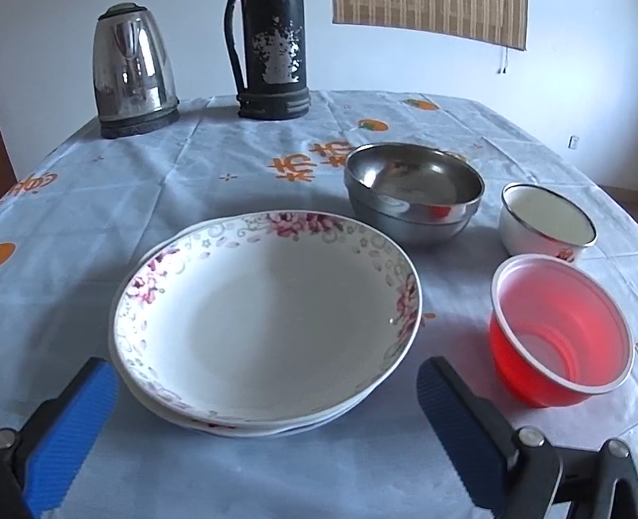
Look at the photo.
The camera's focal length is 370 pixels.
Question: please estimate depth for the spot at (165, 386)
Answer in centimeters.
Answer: About 16.5 cm

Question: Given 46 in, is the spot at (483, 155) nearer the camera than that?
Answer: Yes

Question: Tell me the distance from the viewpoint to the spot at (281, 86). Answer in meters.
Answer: About 0.569 m

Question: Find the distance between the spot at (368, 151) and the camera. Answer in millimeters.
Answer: About 349 mm

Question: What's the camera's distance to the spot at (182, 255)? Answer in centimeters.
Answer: About 24.5 cm

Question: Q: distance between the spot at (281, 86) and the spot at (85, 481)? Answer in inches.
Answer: About 23.7 in

